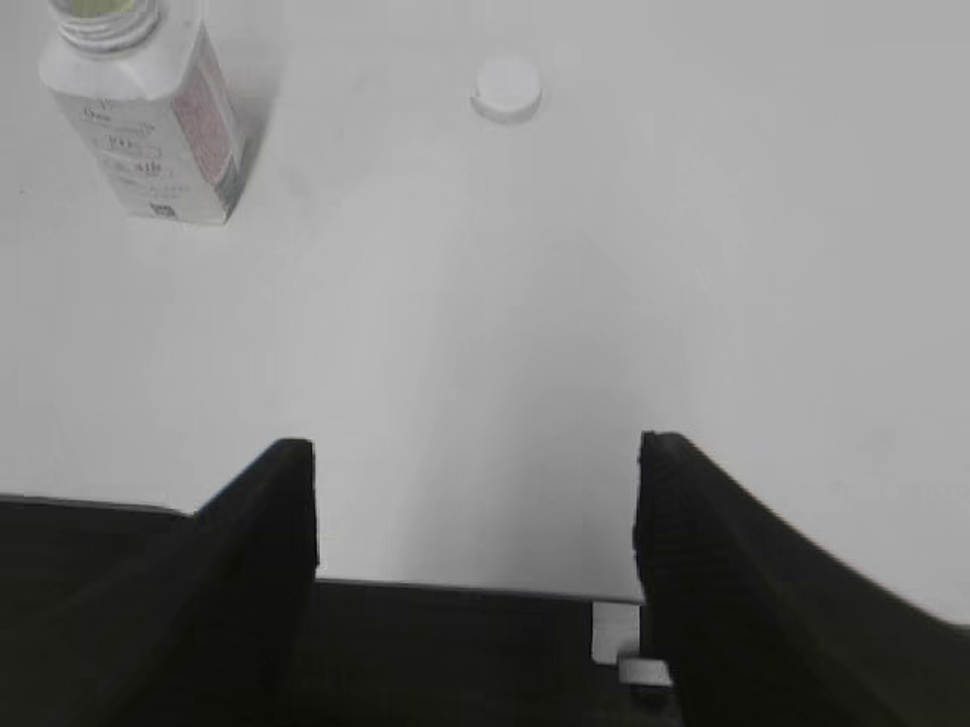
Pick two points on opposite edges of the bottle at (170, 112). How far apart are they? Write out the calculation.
Physical span ~ 7.1 cm
Edge pixels: (64, 112), (232, 112)
Span in the image = 232 - 64 = 168 px
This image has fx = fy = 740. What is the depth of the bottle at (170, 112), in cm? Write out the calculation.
Depth = focal length * physical span / span in the image = 740 * 7.1 / 168 = 31.3 cm
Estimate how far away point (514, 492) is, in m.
0.33
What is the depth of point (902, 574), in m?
0.32
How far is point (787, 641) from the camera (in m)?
0.07
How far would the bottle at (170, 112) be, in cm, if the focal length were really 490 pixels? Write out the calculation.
Depth = focal length * physical span / span in the image = 490 * 7.1 / 168 = 20.7 cm
